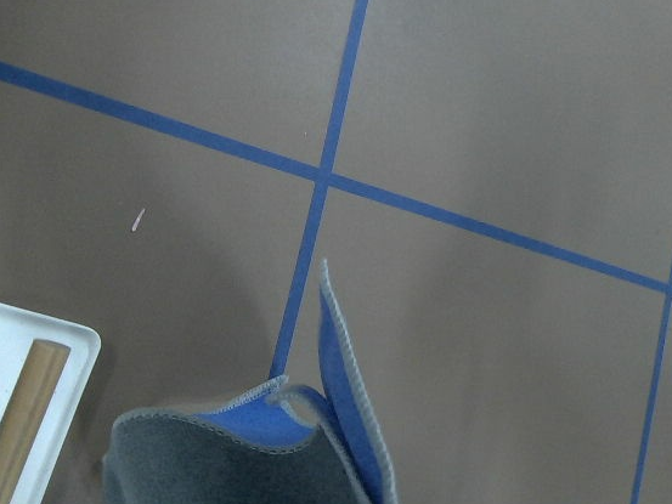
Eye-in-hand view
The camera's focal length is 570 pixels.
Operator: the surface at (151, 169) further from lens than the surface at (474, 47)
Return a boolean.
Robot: false
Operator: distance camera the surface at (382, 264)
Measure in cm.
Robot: about 42.2cm
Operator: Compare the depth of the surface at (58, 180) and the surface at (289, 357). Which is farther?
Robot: the surface at (289, 357)
